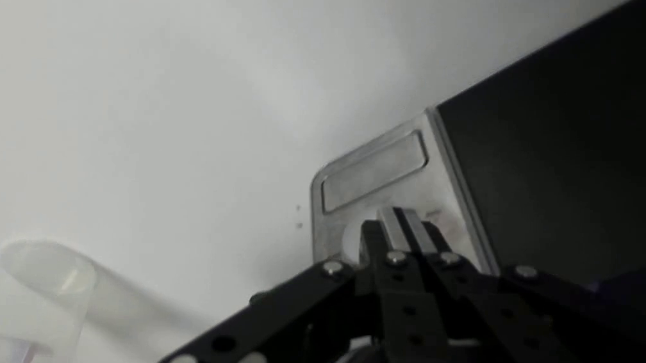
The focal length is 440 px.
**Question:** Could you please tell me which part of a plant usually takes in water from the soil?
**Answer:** The roots

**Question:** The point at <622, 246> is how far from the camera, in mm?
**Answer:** 147mm

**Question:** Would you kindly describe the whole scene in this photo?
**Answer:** A dark robotic gripper with visible screws reaches in from the bottom of the photo, over a flat metallic object with a raised rectangular outline. The object sits between a pale, smooth surface and a large black area on the right. A translucent, rounded item is partly visible at the lower left.

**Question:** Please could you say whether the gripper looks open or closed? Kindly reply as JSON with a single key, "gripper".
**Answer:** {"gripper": "closed"}

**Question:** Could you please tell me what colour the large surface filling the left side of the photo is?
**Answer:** White or pale grey

